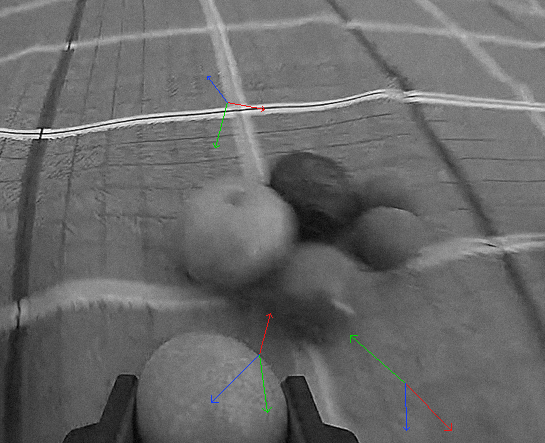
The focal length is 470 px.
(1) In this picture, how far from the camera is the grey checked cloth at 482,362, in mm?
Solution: 155
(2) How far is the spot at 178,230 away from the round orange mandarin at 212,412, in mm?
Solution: 80
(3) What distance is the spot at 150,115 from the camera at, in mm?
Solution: 235
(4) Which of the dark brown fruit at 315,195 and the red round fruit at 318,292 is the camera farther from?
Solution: dark brown fruit
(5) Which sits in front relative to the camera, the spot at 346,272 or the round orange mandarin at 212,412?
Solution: round orange mandarin at 212,412
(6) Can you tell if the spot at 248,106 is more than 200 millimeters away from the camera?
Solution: yes
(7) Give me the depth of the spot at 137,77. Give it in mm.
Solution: 261
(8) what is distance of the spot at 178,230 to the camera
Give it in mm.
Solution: 157
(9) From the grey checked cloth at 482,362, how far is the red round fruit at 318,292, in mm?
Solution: 71
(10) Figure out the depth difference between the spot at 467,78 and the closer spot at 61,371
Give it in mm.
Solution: 160
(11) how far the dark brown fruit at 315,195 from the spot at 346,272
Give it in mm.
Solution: 37
